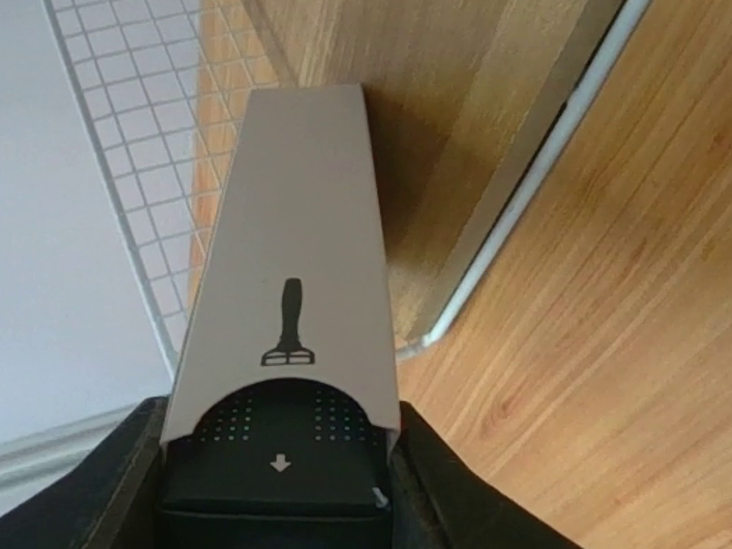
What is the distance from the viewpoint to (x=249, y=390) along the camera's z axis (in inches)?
5.27

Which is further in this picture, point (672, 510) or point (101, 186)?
point (101, 186)

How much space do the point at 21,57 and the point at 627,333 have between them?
1.081 ft

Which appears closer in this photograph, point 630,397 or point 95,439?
point 630,397

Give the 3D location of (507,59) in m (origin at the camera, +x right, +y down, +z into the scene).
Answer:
(0.029, -0.045, 0.197)

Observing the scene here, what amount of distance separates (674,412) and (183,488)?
11.7cm

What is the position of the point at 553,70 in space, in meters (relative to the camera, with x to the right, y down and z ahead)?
(0.036, -0.040, 0.184)

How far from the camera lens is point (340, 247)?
16.8cm

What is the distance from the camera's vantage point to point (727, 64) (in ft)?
0.523

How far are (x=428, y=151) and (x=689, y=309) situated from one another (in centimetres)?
8.3

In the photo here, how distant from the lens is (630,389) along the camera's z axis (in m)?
0.204

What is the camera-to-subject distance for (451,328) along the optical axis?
0.276m

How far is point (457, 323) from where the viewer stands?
0.273 meters

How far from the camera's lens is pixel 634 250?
7.57 inches

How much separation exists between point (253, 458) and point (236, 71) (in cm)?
28.8

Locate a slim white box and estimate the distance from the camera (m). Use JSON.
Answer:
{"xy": [288, 243], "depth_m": 0.168}

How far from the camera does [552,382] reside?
0.232m
